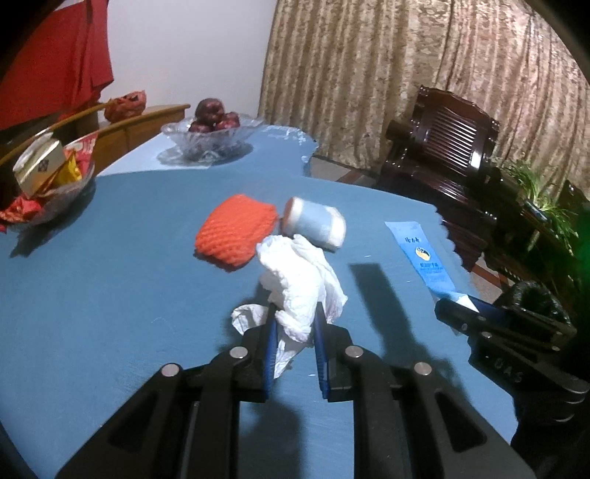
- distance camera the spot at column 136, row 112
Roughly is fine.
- Approximately 31 in.
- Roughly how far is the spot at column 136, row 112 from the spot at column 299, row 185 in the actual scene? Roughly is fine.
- approx 44 in
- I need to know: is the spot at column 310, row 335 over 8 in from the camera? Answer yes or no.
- No
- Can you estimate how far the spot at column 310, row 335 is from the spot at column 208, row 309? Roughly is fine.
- Roughly 6 in in a straight line.
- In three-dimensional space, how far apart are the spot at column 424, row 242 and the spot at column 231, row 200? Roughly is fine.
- The distance is about 9 in.
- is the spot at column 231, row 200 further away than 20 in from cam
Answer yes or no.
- No
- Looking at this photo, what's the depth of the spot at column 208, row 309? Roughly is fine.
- Roughly 8 in from the viewpoint.
